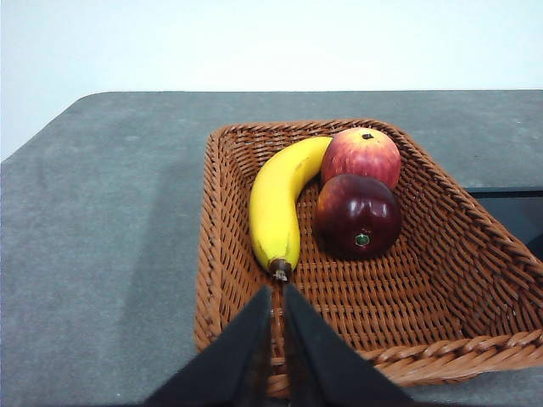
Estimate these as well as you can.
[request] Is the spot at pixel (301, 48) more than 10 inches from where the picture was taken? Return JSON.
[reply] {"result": true}
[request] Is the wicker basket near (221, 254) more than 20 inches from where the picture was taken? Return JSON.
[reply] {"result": false}
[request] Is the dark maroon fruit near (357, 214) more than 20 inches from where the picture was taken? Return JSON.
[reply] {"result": false}
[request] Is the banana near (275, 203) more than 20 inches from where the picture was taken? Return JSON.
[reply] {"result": false}
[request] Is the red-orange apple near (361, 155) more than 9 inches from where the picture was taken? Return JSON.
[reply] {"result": true}
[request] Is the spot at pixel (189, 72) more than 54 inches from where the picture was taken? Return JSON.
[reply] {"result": false}
